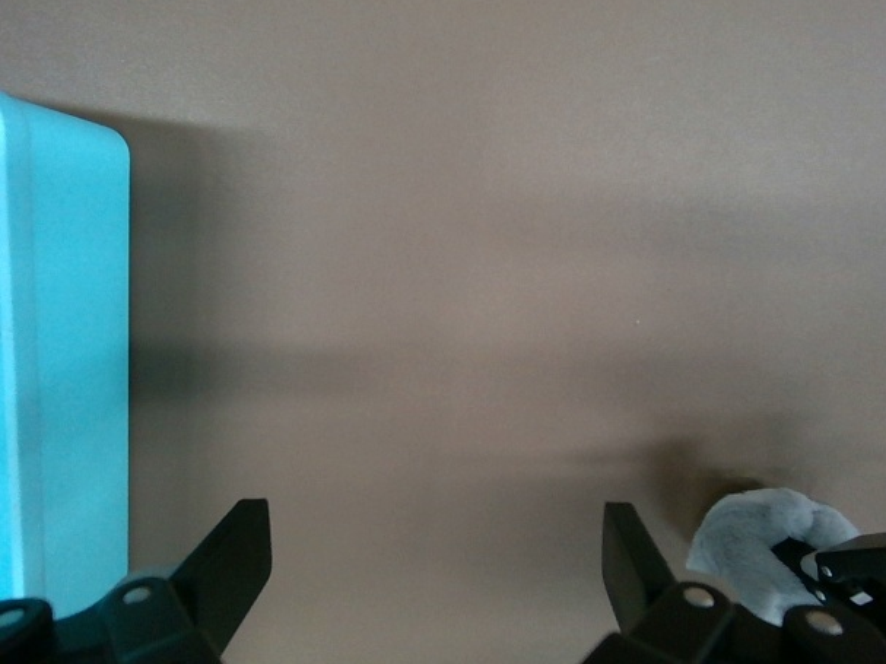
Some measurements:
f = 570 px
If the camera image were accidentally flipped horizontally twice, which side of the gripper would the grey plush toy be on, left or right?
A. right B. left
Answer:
A.
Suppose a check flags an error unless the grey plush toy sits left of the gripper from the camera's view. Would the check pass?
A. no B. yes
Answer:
A.
